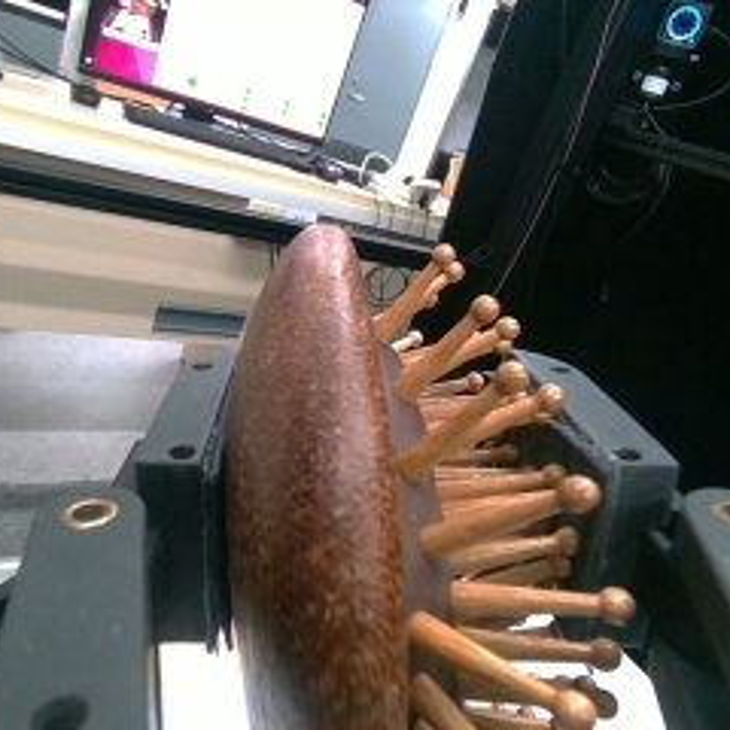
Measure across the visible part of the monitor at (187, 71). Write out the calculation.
True span ≈ 61.9 cm
Opposite edges: (80, 71), (342, 71)
Apparent span = 342 − 80 = 262 px
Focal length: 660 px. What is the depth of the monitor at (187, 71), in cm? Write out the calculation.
Depth = focal length × true span / apparent span = 660 × 61.9 / 262 = 155.9 cm
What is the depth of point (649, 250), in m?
1.280
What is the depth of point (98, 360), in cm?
193.9
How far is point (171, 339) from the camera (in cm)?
147.7
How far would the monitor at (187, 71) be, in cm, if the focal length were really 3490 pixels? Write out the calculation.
Depth = focal length × true span / apparent span = 3490 × 61.9 / 262 = 824.5 cm
